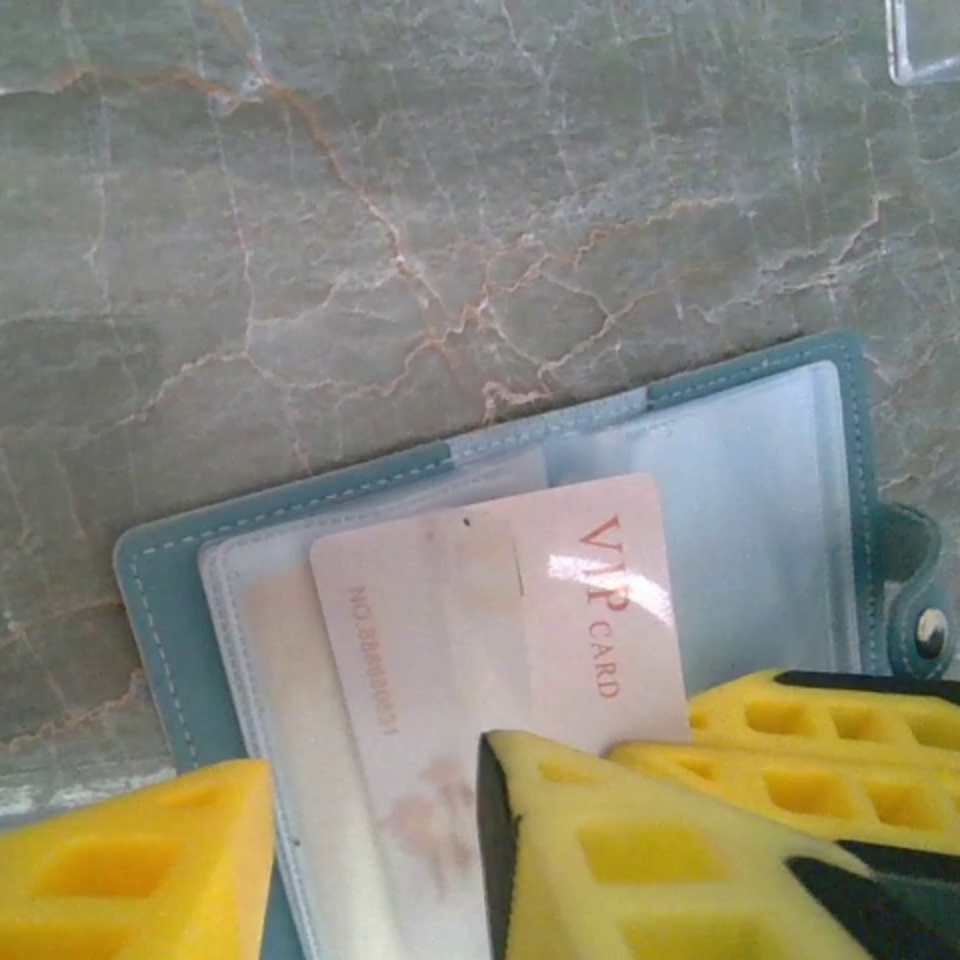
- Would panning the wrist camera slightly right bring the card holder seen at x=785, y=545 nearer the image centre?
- Yes.
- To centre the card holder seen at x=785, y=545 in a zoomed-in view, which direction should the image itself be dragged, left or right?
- Left.
